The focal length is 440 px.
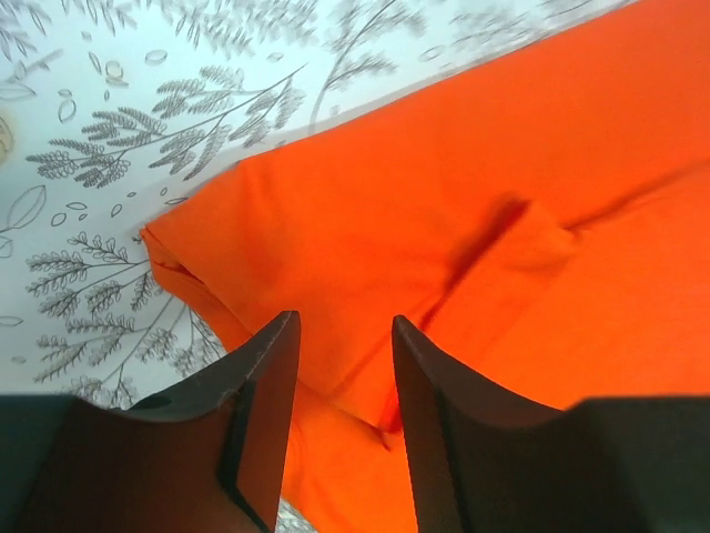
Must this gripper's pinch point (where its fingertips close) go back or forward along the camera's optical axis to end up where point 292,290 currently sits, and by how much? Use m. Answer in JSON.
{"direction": "forward", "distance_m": 0.044}

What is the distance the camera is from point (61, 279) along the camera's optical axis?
178mm

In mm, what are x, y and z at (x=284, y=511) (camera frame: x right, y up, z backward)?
(-35, -135, -243)

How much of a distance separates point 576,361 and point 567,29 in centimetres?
19.9

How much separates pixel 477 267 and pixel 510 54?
4.23 inches

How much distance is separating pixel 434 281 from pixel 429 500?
151mm

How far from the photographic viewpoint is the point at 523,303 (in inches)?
9.45

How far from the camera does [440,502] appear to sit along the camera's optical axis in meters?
0.073

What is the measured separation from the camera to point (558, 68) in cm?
22.6

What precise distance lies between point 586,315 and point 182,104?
26.2 cm

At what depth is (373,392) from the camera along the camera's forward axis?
19.8 cm

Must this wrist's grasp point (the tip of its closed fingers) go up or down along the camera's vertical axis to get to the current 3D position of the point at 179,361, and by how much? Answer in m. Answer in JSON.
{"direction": "down", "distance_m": 0.025}

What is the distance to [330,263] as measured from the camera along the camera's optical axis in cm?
19.9

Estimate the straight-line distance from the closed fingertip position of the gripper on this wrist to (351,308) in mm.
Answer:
57

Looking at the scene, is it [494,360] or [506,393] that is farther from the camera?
[494,360]

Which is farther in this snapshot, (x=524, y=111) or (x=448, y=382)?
(x=524, y=111)

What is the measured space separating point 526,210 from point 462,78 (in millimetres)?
73

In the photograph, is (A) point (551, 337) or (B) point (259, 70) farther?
(A) point (551, 337)

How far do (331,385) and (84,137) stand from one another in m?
0.144

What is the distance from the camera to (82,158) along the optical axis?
0.170 meters

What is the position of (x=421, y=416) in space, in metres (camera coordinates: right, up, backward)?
(0.015, -0.029, -0.086)

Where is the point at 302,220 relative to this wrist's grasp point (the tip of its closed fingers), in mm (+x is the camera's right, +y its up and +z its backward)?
(-18, 40, -41)

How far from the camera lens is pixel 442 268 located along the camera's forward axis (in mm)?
225

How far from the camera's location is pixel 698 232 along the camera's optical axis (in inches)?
11.71

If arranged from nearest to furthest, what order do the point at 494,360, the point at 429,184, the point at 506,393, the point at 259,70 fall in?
the point at 506,393 < the point at 259,70 < the point at 429,184 < the point at 494,360

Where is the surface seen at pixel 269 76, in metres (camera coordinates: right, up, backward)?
(-0.033, 0.083, -0.184)

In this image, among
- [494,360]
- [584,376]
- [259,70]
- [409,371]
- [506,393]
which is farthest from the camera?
[584,376]
